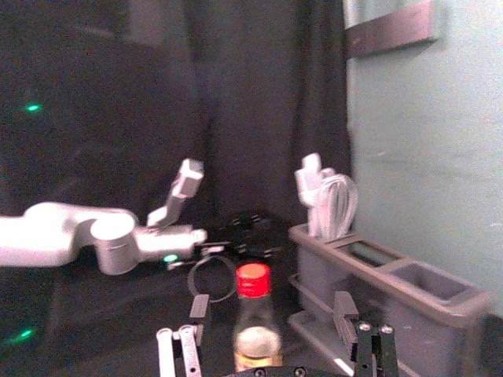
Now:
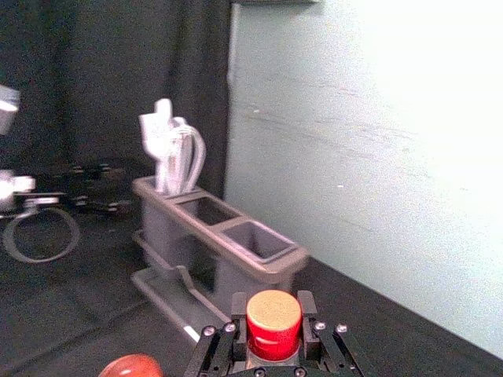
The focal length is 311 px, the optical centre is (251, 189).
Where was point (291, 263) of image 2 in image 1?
[476, 306]
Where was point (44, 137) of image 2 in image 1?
[197, 197]
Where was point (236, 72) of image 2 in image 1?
[356, 120]
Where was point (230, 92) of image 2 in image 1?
[352, 139]
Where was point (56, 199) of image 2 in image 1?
[223, 248]
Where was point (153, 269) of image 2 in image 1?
[309, 312]
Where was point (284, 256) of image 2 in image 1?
[466, 298]
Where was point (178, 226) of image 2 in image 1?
[337, 269]
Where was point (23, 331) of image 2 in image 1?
[208, 361]
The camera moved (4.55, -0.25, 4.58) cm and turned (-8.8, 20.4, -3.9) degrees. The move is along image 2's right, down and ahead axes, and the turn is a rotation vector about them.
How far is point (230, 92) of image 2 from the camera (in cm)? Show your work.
In image 1: (352, 139)
Lens distortion: small
Corrected for the turn = (352, 139) rotated by (8.8, -20.4, 3.9) degrees = (244, 95)
Shift in x = 244 − 230 = 14 px
Pixels from centre = 244 − 251 = -7 px
Depth = (focal length × move right − pixels from centre × move ahead) ÷ shift = (311 × 4.55 − (-7) × 4.58) ÷ 14 = (1415.05 − (-32.06)) ÷ 14 = 1447.11 ÷ 14 = 103.4 cm
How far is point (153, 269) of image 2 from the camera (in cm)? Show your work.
In image 1: (309, 312)
Lens distortion: small
Corrected for the turn = (309, 312) rotated by (8.8, -20.4, 3.9) degrees = (190, 259)
Shift in x = 190 − 153 = 37 px
Pixels from centre = 190 − 251 = -61 px
Depth = (focal length × move right − pixels from centre × move ahead) ÷ shift = (311 × 4.55 − (-61) × 4.58) ÷ 37 = (1415.05 − (-279.38)) ÷ 37 = 1694.43 ÷ 37 = 45.8 cm
